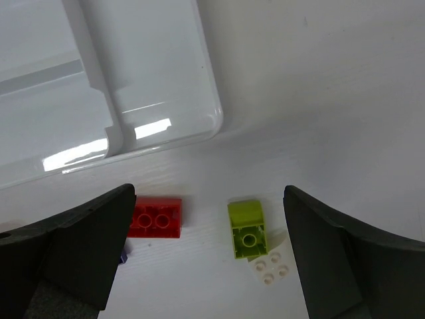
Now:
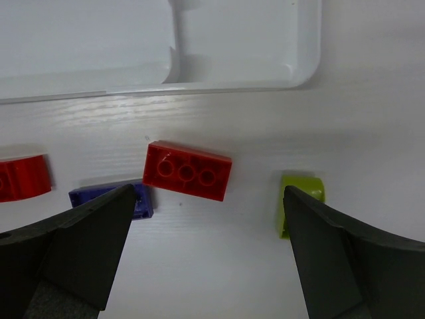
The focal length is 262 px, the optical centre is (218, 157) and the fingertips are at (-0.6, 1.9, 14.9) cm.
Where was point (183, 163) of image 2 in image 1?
[140, 213]
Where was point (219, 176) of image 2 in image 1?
[172, 217]
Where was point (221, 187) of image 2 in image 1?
[176, 226]
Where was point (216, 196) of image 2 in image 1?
[173, 235]
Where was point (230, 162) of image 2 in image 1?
[179, 204]
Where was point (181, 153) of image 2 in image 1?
[136, 206]
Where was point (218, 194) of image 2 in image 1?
[174, 233]
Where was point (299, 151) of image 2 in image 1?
[237, 181]
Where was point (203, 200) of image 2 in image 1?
[164, 240]
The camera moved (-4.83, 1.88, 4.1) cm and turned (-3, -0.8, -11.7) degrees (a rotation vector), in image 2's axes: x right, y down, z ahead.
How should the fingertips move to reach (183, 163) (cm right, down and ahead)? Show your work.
Match in image 1: (140, 213)
Lens distortion: small
Corrected for the turn = (140, 213) rotated by (3, 0.8, 11.7) degrees = (136, 182)
Parallax in x = 136 - 183 = -47 px
Pixels from centre = 136 - 218 = -82 px
Depth = (focal length * move right - pixels from centre * move ahead) / parallax = (262 * (-4.83) - (-82) * 4.1) / (-47) = (-1265.46 - (-336.2)) / (-47) = -929.26 / (-47) = 19.8 cm
Right of the camera = (x - centre x) * depth / focal length = (183 - 218) * 19.8 / 262 = -2.6 cm
Down from the camera = (y - centre y) * depth / focal length = (163 - 157) * 19.8 / 262 = 0.5 cm
From the fingertips = (right, down, depth) - fingertips = (-2.6, 0.5, 19.8) - (-0.6, 1.9, 14.9) = (-2.0, -1.4, 4.9) cm
Is that point where the fingertips would close? no
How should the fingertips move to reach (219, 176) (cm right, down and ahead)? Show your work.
Match in image 1: (172, 217)
Lens distortion: small
Corrected for the turn = (172, 217) rotated by (3, 0.8, 11.7) degrees = (166, 193)
Parallax in x = 166 - 219 = -53 px
Pixels from centre = 166 - 218 = -52 px
Depth = (focal length * move right - pixels from centre * move ahead) / parallax = (262 * (-4.83) - (-52) * 4.1) / (-53) = (-1265.46 - (-213.2)) / (-53) = -1052.26 / (-53) = 19.9 cm
Right of the camera = (x - centre x) * depth / focal length = (219 - 218) * 19.9 / 262 = 0.1 cm
Down from the camera = (y - centre y) * depth / focal length = (176 - 157) * 19.9 / 262 = 1.4 cm
From the fingertips = (right, down, depth) - fingertips = (0.1, 1.4, 19.9) - (-0.6, 1.9, 14.9) = (0.7, -0.5, 5.0) cm
Is that point where the fingertips would close? no
